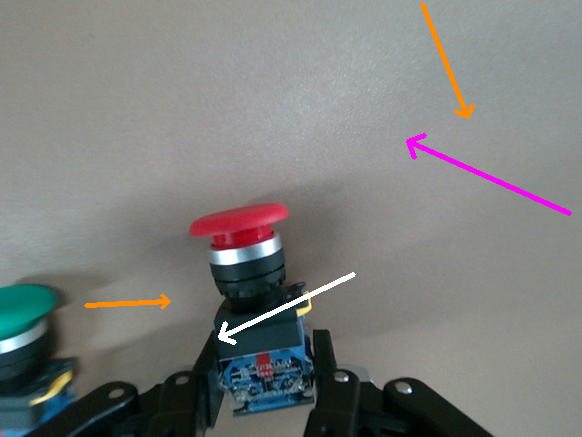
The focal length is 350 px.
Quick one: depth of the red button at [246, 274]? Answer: Around 133 mm
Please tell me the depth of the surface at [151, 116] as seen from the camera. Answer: Around 159 mm
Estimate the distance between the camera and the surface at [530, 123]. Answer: Around 165 mm
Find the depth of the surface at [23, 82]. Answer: Around 154 mm
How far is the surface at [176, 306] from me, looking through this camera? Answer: Around 173 mm
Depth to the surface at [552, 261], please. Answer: Around 176 mm
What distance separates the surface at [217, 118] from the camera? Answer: Around 160 mm
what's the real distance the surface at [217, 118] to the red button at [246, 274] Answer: Around 74 mm
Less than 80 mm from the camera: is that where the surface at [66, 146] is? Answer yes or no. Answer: No
